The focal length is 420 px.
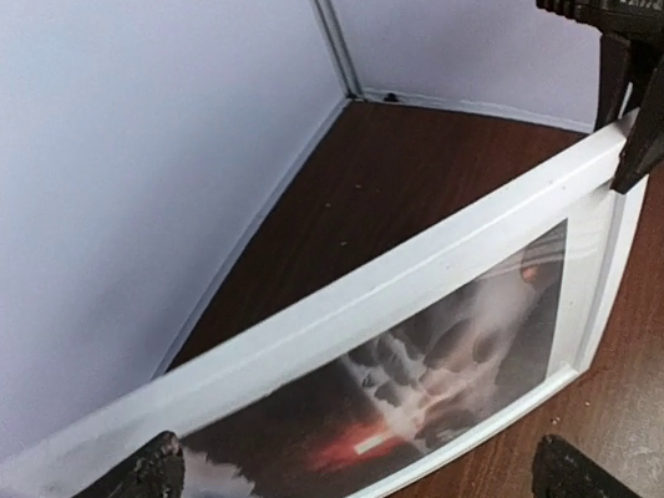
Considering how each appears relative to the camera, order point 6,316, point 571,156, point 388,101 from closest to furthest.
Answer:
point 571,156
point 6,316
point 388,101

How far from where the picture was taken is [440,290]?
192 mm

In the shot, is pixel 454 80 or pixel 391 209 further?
pixel 454 80

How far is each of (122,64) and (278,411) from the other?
0.47 m

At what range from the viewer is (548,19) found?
52.7 cm

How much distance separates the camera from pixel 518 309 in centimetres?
24.3

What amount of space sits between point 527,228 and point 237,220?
1.858ft

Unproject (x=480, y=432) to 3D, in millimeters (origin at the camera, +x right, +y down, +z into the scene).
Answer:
(153, 193, 391)

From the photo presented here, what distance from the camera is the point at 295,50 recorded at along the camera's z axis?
70.9 cm

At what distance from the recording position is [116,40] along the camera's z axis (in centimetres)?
44.1

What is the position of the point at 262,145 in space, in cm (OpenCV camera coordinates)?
(-12.1, -17.8, 70.0)

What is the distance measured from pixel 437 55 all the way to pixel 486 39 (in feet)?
0.35

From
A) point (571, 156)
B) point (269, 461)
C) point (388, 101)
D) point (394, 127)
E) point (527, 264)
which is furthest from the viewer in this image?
point (388, 101)

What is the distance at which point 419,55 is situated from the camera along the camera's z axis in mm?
727

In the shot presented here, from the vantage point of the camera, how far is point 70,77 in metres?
0.41

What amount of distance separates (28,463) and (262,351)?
0.12 metres

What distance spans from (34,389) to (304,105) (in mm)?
656

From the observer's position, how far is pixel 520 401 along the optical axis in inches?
15.39

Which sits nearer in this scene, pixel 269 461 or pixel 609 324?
pixel 269 461

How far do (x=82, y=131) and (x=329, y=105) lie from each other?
20.13 inches

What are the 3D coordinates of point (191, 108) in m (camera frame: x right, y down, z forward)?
(-0.207, -0.203, 0.566)

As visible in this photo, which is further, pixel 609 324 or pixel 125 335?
pixel 125 335

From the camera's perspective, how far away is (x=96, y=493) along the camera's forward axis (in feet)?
0.21
